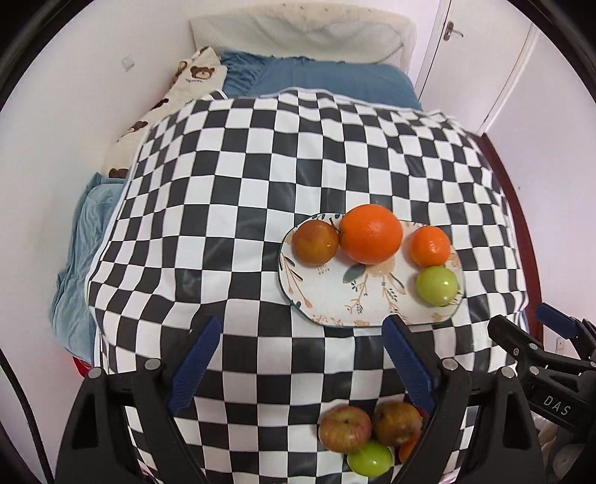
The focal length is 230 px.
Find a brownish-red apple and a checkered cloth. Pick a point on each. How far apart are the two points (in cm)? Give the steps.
Brownish-red apple: pixel (315, 243), depth ≈ 26.1 cm
Checkered cloth: pixel (242, 186), depth ≈ 29.6 cm
Gap in the image plane ≈ 12.4 cm
Depth gap = 29.6 − 26.1 = 3.5 cm
Straight-line distance = √(gap in the image plane² + depth gap²) = √(12.4² + 3.5²) = 12.9 cm
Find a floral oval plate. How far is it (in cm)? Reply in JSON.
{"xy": [335, 298], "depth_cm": 28.0}
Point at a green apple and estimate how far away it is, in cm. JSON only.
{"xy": [437, 286], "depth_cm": 25.0}
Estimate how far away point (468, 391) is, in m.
0.05
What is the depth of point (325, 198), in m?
0.32
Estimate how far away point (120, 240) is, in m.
0.31
